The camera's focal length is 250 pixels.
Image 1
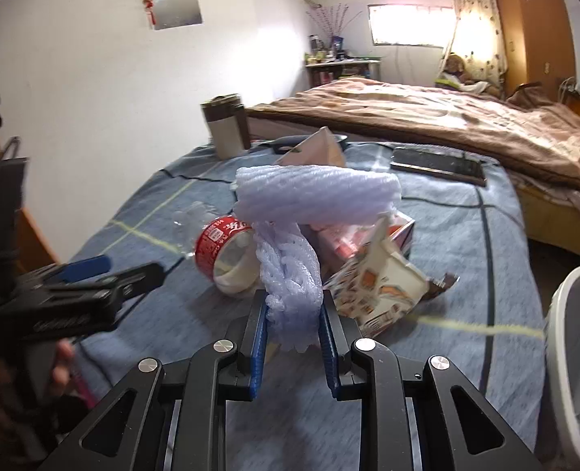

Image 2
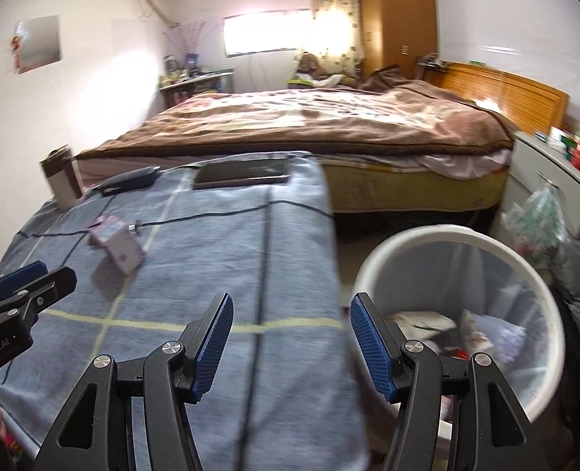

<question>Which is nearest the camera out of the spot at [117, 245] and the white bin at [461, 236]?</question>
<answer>spot at [117, 245]</answer>
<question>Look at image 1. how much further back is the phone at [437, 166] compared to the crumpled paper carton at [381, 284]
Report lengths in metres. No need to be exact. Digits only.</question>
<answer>0.17</answer>
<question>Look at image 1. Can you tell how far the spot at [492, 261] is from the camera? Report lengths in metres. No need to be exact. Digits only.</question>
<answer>0.17</answer>
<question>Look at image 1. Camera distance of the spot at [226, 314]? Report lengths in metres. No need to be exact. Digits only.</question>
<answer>0.20</answer>
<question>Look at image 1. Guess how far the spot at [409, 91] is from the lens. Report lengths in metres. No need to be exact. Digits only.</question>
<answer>1.25</answer>
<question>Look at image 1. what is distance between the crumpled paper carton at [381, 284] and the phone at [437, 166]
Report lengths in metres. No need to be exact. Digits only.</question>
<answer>0.28</answer>
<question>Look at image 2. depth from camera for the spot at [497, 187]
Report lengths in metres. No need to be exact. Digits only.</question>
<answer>0.66</answer>
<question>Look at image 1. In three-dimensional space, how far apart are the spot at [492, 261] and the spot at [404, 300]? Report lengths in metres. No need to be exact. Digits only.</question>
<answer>0.12</answer>
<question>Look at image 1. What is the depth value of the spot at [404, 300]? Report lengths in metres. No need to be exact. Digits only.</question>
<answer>0.15</answer>
